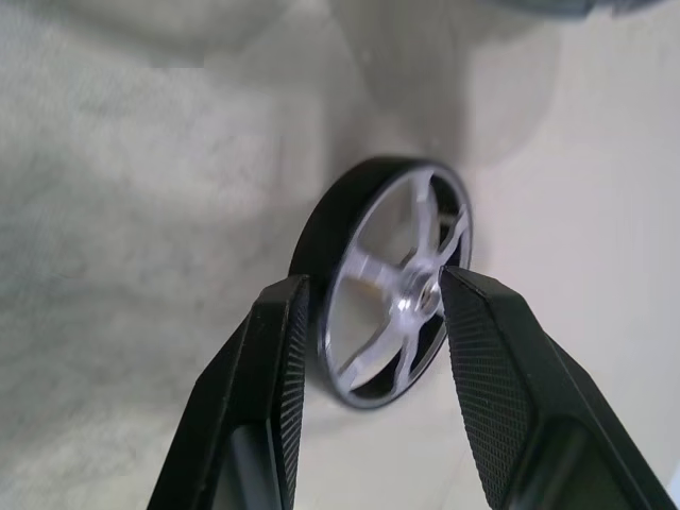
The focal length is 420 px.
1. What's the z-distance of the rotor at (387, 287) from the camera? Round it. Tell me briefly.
Somewhere near 13cm.
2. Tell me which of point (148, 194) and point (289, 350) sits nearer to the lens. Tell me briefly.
Should be point (289, 350).
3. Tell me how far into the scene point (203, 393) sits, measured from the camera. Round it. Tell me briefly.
Around 6cm.
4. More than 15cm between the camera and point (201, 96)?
no
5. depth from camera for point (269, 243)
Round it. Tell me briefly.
About 12cm.
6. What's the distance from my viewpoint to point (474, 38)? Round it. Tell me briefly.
That's 16cm.
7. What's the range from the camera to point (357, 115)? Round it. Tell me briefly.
I'd estimate 14cm.
